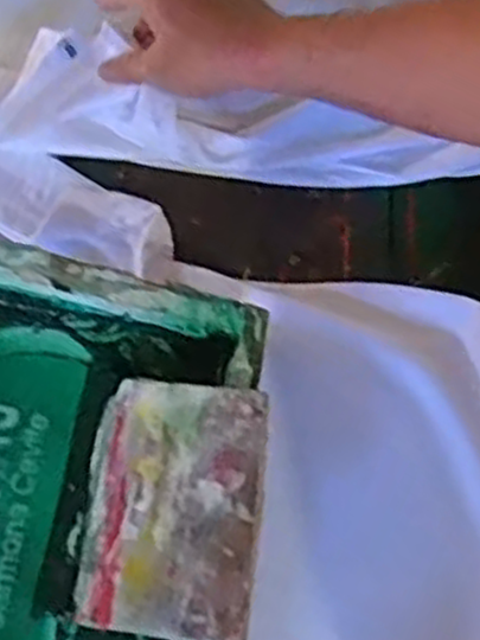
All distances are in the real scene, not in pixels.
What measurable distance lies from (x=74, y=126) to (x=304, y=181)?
17.8 centimetres

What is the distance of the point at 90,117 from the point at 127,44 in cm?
6.3

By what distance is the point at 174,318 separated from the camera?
0.524m

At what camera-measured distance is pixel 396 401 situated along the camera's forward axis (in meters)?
0.564

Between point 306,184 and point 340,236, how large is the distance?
4.6cm

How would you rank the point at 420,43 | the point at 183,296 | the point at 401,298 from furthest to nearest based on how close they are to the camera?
1. the point at 401,298
2. the point at 183,296
3. the point at 420,43

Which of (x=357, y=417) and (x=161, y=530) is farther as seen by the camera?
(x=357, y=417)

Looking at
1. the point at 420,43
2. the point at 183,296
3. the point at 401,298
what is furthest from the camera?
the point at 401,298

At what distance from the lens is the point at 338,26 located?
1.612 ft

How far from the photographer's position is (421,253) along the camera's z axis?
0.621 metres

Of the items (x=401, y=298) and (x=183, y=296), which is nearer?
(x=183, y=296)

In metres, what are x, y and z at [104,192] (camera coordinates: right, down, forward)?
(-0.099, -0.093, 0.629)

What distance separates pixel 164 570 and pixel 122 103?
1.080 ft

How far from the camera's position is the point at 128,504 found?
500mm

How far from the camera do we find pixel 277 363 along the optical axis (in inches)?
22.66

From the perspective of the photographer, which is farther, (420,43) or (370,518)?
(370,518)

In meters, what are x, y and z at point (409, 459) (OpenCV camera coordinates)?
(0.103, 0.082, 0.557)

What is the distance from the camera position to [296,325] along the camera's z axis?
57.8 centimetres

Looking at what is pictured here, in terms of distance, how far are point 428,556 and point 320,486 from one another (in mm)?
73

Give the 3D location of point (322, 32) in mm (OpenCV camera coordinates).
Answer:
(49, -169, 494)

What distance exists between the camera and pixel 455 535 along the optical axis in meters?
0.540

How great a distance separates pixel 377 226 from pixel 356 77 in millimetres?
149

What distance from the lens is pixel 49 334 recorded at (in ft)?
1.738
